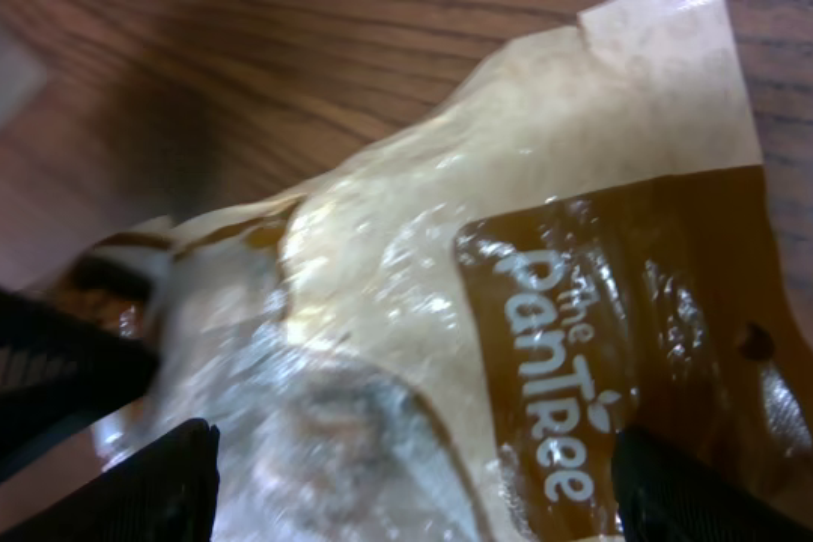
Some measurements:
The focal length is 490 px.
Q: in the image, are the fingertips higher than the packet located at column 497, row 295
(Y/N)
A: N
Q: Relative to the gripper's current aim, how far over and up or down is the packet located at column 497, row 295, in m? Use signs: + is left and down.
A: [-0.016, -0.020]
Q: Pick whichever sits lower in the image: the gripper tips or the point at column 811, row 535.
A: the point at column 811, row 535
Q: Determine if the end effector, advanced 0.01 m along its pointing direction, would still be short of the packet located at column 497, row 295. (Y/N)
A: Y
